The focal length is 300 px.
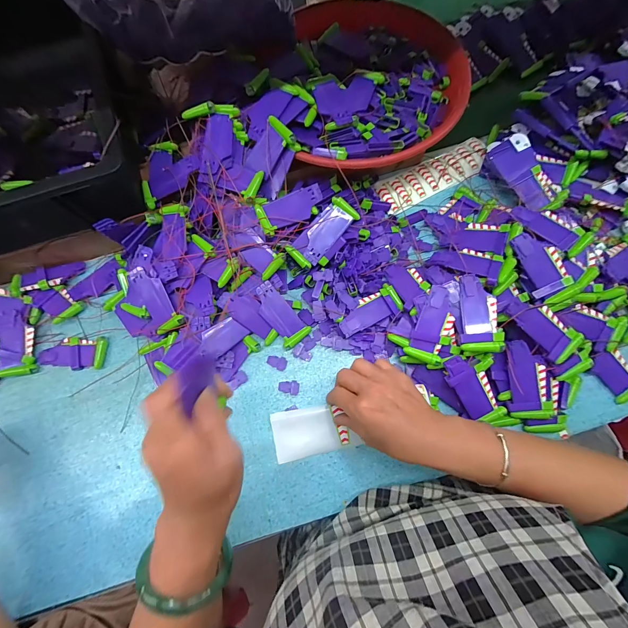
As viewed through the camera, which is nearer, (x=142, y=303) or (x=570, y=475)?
(x=570, y=475)

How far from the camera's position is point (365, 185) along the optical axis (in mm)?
444

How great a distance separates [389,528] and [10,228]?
1.708 ft

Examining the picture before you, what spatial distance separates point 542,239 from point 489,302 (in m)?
0.119

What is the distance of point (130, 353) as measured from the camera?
41.0 centimetres

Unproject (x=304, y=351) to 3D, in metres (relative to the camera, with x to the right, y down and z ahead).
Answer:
(-0.013, 0.050, 0.402)

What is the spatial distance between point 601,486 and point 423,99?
480 millimetres

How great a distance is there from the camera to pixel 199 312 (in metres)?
0.385

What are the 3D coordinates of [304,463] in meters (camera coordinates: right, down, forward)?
(-0.012, 0.181, 0.364)

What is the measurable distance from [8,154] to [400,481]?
27.14 inches

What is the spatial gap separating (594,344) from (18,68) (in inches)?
36.15

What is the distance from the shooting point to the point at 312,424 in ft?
1.220

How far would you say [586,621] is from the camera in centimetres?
16.6

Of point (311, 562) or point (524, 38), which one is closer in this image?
point (311, 562)

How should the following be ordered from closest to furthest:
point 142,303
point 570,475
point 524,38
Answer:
point 570,475, point 142,303, point 524,38

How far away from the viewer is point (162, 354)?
0.396 metres

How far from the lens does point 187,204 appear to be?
1.248 feet

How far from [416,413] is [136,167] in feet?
1.509

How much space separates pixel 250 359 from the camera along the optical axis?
0.402 m

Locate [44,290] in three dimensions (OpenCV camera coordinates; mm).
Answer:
(-381, -33, 421)

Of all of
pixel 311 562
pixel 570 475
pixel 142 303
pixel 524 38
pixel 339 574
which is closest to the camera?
pixel 339 574

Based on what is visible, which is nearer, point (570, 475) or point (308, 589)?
point (308, 589)

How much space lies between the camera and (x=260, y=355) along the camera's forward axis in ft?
1.320
